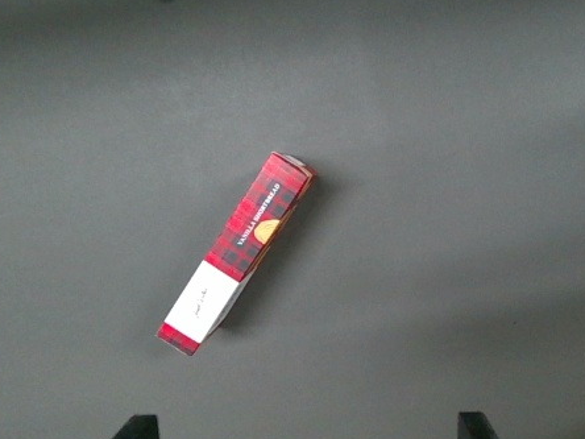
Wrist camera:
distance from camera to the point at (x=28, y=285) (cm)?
Close to 58.6cm.
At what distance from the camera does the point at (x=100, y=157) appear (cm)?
Maybe 56.3cm.
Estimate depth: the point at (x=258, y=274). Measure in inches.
Maybe 22.2in.
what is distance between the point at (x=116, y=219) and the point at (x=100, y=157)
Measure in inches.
That's roughly 2.6in.
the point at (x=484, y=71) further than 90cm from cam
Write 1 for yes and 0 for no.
0
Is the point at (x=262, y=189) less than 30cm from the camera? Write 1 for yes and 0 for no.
0
